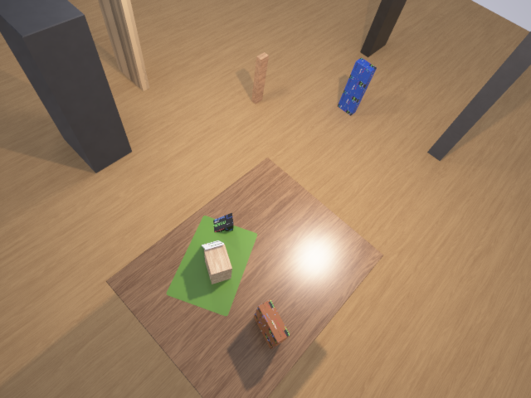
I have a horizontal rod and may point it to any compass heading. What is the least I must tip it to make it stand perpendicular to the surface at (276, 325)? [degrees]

90

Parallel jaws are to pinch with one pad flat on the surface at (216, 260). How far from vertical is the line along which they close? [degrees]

0

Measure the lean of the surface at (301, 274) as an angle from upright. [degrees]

90

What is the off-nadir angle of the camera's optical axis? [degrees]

31

